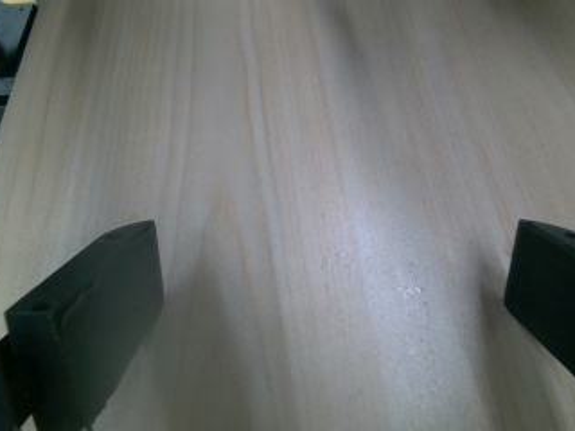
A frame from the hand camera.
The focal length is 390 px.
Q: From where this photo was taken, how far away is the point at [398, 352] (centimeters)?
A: 9.2 centimeters.
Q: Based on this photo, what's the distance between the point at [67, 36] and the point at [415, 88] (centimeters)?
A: 13.2 centimeters.
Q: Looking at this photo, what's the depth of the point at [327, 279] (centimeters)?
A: 10.2 centimeters.
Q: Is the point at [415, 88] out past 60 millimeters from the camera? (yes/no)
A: Yes.
